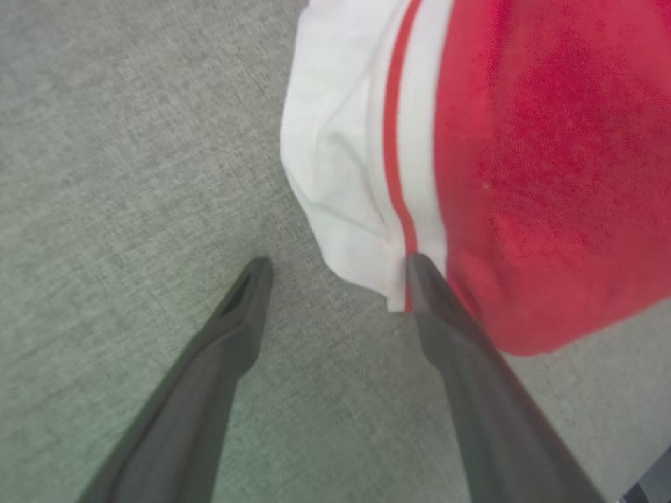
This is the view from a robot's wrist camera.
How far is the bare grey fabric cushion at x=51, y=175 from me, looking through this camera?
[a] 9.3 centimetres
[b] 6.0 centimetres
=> a
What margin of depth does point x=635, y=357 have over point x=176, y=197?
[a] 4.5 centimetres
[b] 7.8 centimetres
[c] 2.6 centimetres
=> c
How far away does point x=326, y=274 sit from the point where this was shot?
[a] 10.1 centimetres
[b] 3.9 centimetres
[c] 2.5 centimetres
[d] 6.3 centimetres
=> a
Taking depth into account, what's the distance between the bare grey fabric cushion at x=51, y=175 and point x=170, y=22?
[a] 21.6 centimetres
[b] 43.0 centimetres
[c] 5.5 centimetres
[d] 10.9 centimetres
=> c
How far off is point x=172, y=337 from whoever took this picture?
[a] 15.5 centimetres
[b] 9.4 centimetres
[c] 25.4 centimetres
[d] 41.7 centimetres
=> b
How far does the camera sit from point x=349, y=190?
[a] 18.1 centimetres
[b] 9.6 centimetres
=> b
